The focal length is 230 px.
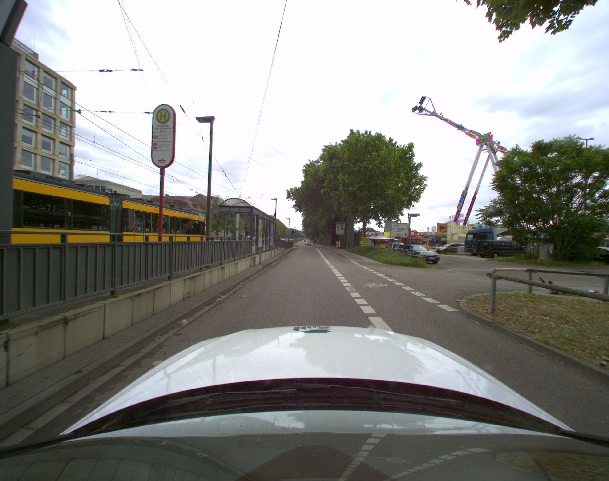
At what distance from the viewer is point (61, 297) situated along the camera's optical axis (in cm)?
283

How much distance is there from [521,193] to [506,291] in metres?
17.6

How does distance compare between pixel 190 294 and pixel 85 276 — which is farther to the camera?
pixel 190 294

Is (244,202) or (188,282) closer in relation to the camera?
(188,282)

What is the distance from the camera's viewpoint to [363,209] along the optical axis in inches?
794

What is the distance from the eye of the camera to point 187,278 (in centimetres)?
539

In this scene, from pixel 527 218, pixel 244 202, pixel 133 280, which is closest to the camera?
pixel 133 280

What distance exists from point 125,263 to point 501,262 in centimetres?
2359

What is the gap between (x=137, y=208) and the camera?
14514mm

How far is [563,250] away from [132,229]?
30302 millimetres

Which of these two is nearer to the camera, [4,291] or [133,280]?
[4,291]

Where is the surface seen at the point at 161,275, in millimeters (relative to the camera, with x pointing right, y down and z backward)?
(-2904, 705, -4689)

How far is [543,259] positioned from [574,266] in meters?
1.69

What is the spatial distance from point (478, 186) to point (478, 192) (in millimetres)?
1927

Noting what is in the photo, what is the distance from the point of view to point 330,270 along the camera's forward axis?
11.4 meters

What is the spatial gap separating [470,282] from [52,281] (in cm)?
1121

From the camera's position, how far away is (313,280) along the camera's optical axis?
8.51 metres

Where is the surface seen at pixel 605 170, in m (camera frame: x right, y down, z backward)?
(19.96, -4.56, -14.75)

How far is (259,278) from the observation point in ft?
29.0

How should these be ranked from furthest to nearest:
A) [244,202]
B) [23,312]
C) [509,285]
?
[244,202] → [509,285] → [23,312]

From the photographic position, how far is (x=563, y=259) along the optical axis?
684 inches

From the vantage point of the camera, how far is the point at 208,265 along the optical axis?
675 cm

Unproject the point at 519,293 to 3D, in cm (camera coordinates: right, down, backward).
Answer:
(633, 153, -660)
